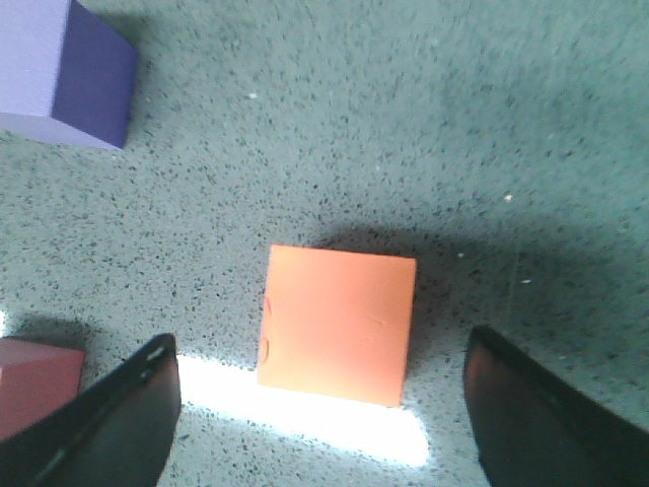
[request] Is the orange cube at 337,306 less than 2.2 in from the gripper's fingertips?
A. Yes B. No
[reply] B.
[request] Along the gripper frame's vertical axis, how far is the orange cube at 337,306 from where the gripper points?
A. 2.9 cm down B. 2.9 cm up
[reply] A.
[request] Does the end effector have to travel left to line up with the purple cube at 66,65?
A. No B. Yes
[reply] B.
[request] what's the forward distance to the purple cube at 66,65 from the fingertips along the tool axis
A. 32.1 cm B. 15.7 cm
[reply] B.
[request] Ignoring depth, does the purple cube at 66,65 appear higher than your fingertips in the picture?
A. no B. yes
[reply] B.
